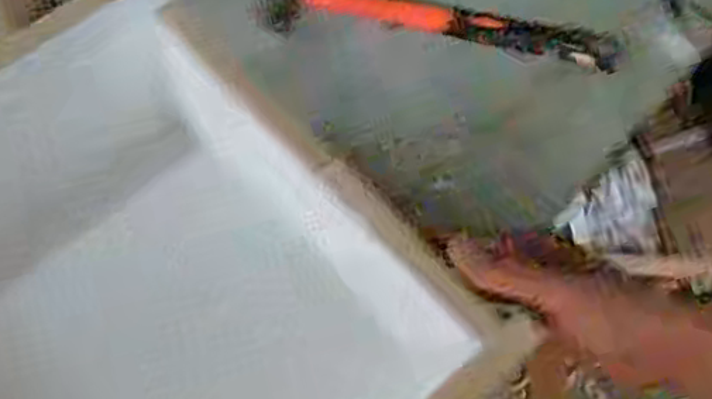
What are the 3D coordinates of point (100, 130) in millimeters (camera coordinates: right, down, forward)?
(-171, -46, 597)

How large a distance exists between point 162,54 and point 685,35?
0.41 metres

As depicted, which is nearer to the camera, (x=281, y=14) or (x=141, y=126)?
(x=141, y=126)

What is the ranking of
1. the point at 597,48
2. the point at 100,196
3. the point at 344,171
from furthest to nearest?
the point at 597,48, the point at 100,196, the point at 344,171

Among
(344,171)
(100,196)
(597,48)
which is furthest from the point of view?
(597,48)

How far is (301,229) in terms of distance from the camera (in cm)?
62.6

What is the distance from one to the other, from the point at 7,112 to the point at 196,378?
0.21 m

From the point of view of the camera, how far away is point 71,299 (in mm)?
578

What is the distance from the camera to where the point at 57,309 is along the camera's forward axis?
0.57m

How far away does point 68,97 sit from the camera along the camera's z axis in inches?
23.14

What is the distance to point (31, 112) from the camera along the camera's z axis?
1.890 feet

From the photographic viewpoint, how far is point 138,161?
23.83 inches

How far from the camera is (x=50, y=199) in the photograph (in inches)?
22.83

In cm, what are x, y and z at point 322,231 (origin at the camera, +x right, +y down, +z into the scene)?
(-2.4, 2.2, 62.7)

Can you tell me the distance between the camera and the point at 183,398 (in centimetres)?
59.2

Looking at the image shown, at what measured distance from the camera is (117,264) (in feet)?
1.95

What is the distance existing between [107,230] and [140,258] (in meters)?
0.03

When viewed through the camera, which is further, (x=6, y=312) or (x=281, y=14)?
(x=281, y=14)

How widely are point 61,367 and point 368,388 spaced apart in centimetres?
20.0

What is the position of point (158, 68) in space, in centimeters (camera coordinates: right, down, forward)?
(-13.5, -9.0, 60.9)

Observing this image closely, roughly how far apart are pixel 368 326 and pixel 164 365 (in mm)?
139

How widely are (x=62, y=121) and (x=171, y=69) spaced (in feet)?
0.27

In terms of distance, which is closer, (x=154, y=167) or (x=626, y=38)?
(x=154, y=167)
